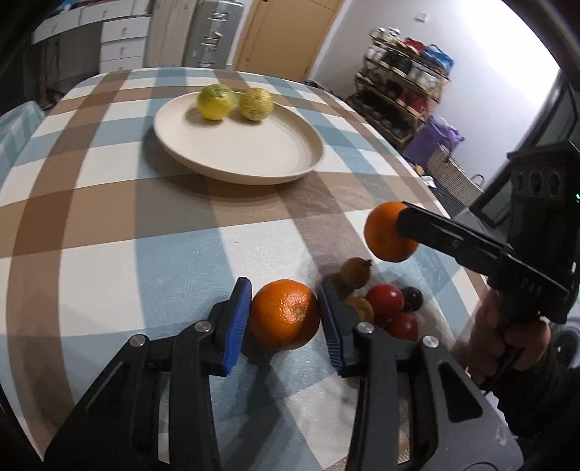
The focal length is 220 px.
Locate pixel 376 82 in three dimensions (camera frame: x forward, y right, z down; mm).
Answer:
(1589, 832, -1322)

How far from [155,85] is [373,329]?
51.3 centimetres

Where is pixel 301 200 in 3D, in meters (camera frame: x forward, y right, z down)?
(0.249, 0.018, -0.030)

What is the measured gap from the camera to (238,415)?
10.3cm

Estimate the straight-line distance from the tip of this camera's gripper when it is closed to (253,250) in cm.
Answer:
6.5

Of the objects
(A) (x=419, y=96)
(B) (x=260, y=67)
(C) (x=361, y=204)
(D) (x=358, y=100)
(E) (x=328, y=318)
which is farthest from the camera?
(B) (x=260, y=67)

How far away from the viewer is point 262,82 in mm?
506

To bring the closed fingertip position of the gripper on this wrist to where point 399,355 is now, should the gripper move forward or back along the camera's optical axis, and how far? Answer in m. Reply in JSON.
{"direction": "back", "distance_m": 0.068}

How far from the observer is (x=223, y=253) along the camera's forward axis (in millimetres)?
176

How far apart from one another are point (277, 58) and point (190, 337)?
9.900 feet

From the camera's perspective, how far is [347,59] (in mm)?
2051

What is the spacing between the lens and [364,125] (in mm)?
554

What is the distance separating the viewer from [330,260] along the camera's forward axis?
0.687 feet

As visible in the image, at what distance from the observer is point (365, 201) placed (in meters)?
0.30

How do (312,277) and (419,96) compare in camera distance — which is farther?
(419,96)

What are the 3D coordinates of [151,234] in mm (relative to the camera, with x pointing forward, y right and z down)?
(161, -111, 6)

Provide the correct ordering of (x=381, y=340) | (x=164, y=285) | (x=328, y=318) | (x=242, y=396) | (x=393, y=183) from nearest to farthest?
1. (x=381, y=340)
2. (x=328, y=318)
3. (x=242, y=396)
4. (x=164, y=285)
5. (x=393, y=183)

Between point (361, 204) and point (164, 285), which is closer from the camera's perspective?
point (164, 285)

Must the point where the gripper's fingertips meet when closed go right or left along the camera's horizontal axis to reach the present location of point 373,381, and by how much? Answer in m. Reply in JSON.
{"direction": "right", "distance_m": 0.026}

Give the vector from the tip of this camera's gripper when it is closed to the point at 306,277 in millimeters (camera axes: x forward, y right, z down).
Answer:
(58, 18, 9)

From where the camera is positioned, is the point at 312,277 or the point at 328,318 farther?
the point at 312,277

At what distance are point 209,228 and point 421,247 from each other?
0.28 metres

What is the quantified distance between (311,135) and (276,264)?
0.21m

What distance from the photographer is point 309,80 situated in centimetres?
258.5

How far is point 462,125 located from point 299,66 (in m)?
2.13

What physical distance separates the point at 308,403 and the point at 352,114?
2.213ft

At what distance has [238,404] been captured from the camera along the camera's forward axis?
10.8 cm
